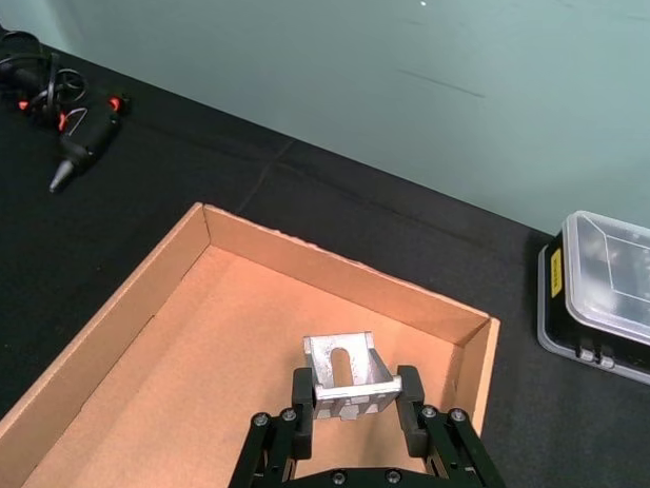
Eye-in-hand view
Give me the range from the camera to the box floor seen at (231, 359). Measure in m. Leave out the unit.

0.247

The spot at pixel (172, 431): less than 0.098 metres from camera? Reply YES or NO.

NO

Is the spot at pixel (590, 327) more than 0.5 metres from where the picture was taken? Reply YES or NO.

NO

